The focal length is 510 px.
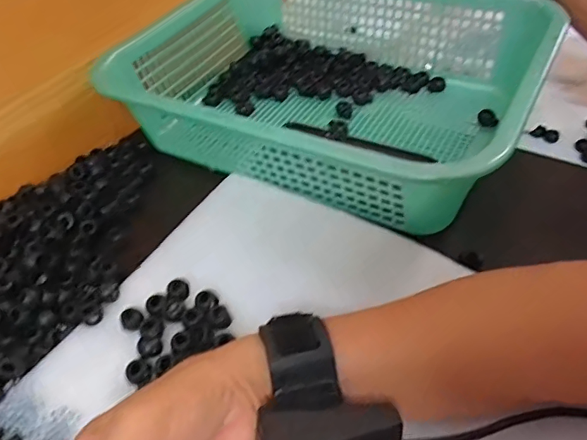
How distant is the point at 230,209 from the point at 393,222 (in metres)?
0.142

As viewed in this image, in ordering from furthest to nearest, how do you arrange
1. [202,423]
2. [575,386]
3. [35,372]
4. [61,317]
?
[61,317]
[35,372]
[575,386]
[202,423]

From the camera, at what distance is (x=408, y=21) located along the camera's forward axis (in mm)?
564

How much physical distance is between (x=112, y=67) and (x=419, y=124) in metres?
0.312

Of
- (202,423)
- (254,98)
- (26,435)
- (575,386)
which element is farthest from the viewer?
(254,98)

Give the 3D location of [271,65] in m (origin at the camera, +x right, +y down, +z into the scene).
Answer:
(-0.026, -0.187, 0.603)

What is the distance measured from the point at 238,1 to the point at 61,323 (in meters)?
0.423

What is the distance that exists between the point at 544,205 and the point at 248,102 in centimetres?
32.8

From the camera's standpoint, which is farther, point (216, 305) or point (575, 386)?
point (216, 305)

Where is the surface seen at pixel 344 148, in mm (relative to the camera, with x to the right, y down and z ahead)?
(36, -51, 358)

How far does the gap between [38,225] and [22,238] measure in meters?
0.017

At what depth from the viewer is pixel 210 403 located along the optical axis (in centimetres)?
24.8

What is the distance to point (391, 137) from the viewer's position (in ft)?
1.681

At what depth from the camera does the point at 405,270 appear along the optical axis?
1.246 ft

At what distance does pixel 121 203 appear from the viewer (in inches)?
18.70

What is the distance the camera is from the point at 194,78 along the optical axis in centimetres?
59.8

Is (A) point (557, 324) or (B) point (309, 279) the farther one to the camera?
(B) point (309, 279)

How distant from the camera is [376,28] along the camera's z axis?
589 mm

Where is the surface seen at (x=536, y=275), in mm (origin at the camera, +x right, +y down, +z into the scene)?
(135, 31, 281)

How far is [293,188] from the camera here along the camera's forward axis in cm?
44.5

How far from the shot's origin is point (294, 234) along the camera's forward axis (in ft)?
1.361

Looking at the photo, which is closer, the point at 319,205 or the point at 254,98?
the point at 319,205

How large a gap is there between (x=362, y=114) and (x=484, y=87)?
13.6 centimetres
